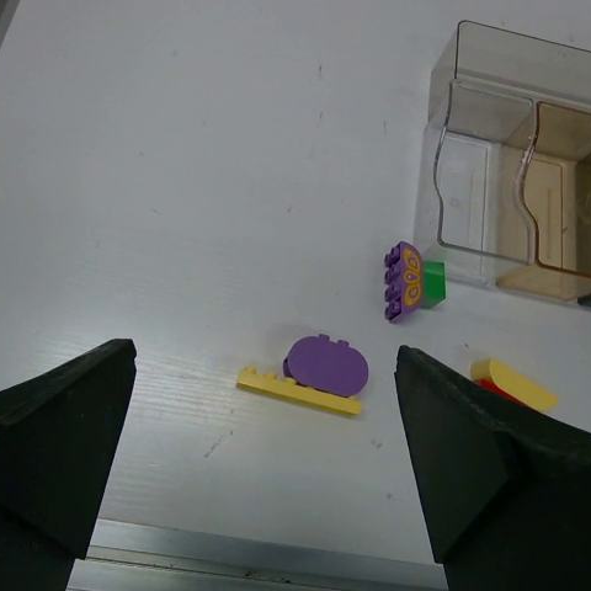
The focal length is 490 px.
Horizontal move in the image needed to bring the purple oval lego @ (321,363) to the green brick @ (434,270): right.
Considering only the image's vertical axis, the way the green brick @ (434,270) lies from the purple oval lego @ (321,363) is up.
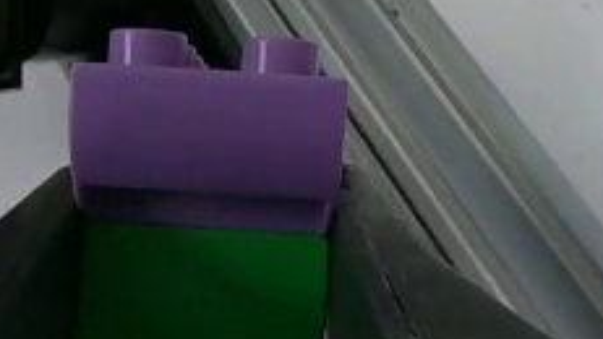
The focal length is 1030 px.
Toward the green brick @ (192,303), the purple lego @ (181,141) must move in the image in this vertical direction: down.
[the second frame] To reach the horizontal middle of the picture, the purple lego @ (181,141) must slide right.
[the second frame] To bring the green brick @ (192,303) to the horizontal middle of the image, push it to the right.
